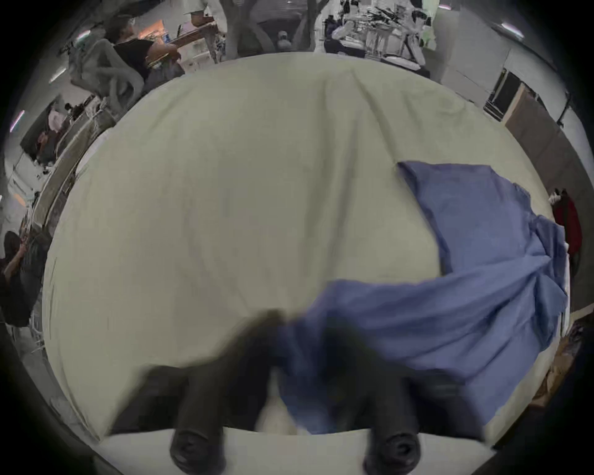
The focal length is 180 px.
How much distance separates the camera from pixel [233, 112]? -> Looks like 0.241 m.
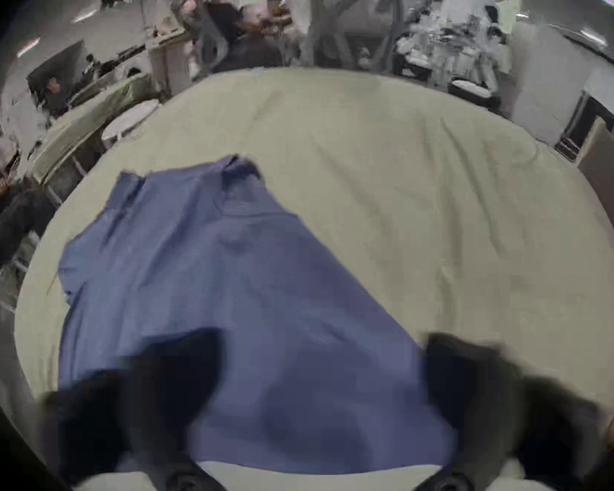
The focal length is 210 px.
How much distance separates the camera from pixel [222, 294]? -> Looks like 0.176 m.
